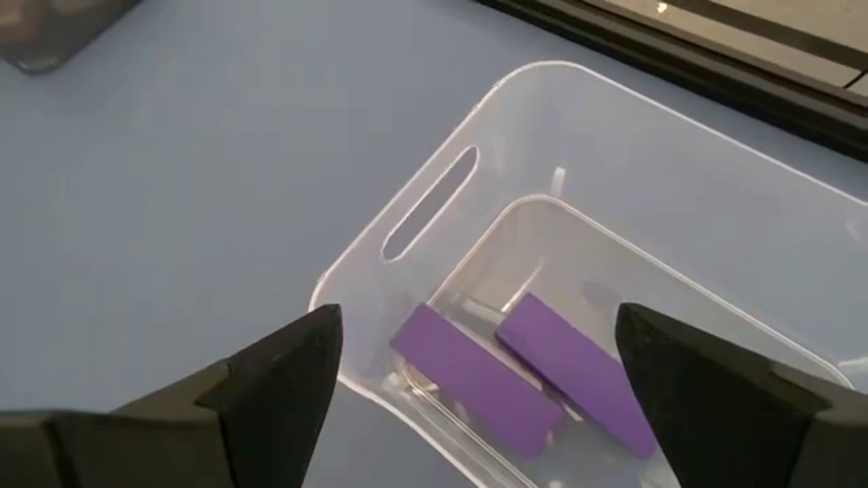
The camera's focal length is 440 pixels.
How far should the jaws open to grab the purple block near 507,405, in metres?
0.023

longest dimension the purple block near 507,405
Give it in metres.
0.073

